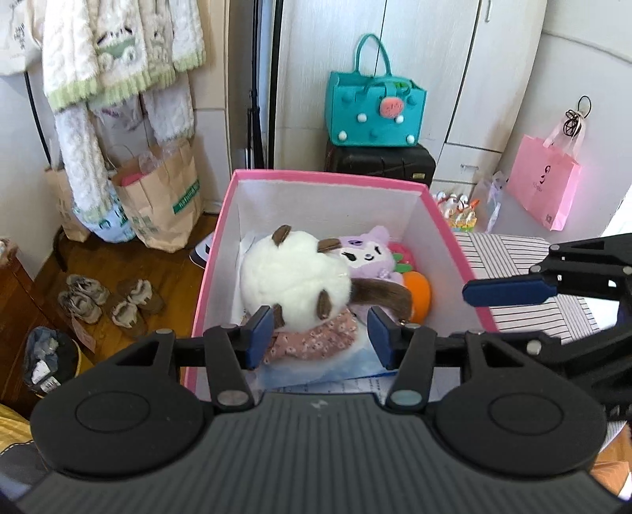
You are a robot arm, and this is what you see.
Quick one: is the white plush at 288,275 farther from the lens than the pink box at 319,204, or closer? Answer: closer
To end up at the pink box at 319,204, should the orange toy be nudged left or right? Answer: left
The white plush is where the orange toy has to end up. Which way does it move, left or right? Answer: left
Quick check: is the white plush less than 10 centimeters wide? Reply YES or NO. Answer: YES
